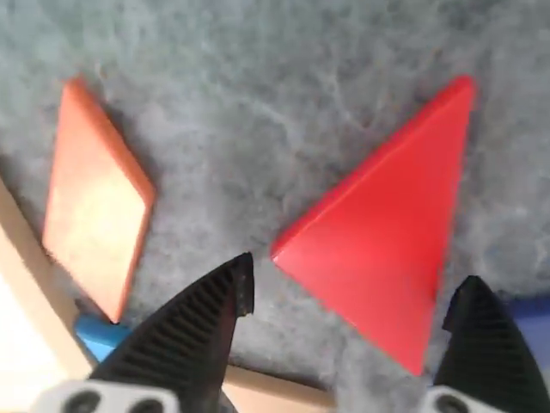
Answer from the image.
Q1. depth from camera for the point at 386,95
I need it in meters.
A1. ~0.102 m

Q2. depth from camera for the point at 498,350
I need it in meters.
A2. ~0.085 m

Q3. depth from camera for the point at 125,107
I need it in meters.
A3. ~0.106 m

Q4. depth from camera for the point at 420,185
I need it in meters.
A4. ~0.102 m

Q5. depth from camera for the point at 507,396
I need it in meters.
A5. ~0.074 m

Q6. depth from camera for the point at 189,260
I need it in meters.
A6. ~0.128 m

